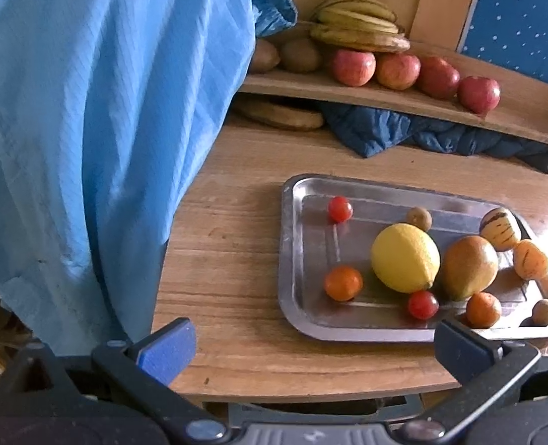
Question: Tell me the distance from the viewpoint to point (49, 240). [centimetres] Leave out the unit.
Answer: 29.2

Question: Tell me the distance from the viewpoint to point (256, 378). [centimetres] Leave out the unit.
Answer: 23.4

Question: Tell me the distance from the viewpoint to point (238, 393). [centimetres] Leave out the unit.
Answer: 22.5

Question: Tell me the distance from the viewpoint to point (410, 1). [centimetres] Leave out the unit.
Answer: 47.5

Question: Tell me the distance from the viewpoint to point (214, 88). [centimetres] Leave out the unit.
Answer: 39.0

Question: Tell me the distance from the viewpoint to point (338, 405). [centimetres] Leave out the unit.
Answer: 23.7

